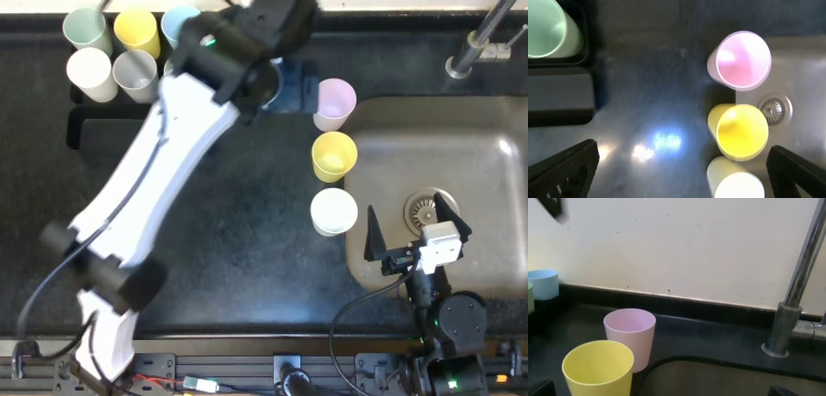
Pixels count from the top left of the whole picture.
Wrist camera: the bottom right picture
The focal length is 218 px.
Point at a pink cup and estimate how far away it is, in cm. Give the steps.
Position in the image: (629, 337)
Opposite edges: (607, 337), (652, 343)
Size in pixels = sqrt((652 - 607)^2 + (343 - 337)^2) = 45 px
True size: about 6.6 cm
Distance = focal length * true size / size in pixels = 218 * 6.6 / 45 = 32.0 cm
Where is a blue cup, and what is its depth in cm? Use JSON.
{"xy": [540, 283], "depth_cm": 45.2}
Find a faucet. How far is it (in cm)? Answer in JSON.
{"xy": [797, 284], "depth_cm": 33.6}
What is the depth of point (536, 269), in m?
0.537
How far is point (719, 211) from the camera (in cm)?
40.4
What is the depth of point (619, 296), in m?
0.504
